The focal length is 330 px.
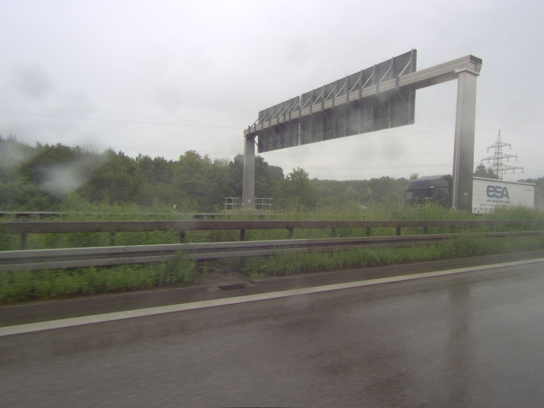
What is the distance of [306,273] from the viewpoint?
7.56 m

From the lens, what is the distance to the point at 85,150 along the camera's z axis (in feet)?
155

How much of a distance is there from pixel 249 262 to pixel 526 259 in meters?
9.17

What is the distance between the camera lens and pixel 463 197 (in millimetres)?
15179

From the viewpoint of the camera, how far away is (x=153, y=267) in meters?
5.92

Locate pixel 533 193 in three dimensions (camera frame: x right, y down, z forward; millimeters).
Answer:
(26017, -1032, 34461)

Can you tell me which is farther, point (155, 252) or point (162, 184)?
point (162, 184)

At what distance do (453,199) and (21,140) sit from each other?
184 feet

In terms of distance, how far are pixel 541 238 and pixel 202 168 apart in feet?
147

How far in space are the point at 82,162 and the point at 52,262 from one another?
44.9 meters

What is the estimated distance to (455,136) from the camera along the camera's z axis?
1493 centimetres

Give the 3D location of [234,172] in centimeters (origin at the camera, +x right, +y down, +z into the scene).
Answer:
(-547, -435, 4825)

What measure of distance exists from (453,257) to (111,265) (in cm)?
945

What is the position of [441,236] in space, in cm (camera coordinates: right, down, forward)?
(525, 96, 1060)

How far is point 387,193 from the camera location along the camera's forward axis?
1267 cm

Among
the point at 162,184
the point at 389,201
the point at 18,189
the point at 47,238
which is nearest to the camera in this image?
the point at 47,238

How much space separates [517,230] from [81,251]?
1533cm

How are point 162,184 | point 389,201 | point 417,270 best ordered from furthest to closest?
1. point 162,184
2. point 389,201
3. point 417,270

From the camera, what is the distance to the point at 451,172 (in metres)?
15.0

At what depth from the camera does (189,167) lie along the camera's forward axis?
168 ft

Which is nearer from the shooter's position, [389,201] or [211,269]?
[211,269]

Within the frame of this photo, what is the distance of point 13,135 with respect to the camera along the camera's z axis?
4816 centimetres

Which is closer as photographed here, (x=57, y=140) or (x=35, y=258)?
(x=35, y=258)
